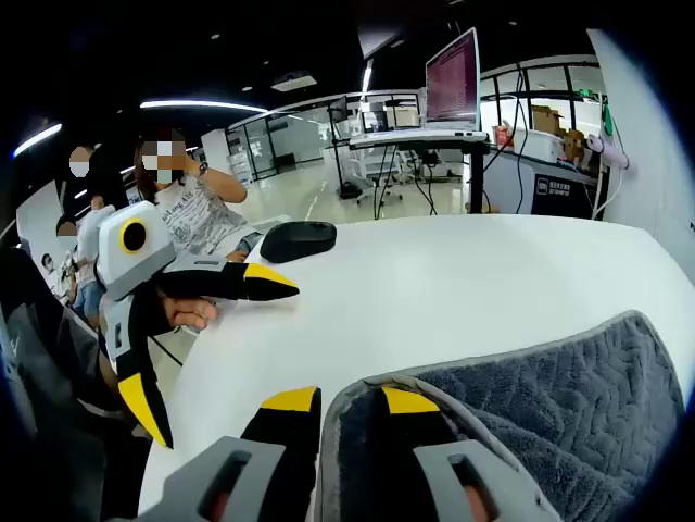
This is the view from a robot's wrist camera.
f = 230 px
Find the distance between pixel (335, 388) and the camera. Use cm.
13 centimetres
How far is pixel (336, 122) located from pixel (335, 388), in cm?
321 centimetres
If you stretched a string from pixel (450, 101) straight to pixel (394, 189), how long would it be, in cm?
295 centimetres
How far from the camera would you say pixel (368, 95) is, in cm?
395 centimetres
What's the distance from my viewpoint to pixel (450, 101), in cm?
38 centimetres
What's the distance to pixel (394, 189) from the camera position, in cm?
316 centimetres
